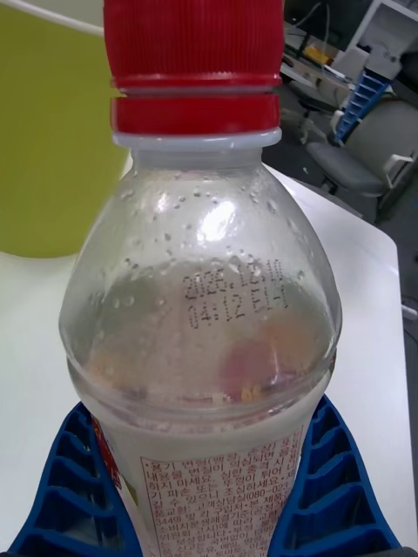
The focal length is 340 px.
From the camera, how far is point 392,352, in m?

0.48 m

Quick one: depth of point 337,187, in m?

2.37 m

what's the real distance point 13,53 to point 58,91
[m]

0.03 m

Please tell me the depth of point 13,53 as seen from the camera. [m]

0.21 m

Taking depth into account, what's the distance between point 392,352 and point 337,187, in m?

2.13 m

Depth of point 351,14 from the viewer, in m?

2.99 m

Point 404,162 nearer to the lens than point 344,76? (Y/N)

Y

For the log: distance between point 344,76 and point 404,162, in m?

1.78 m

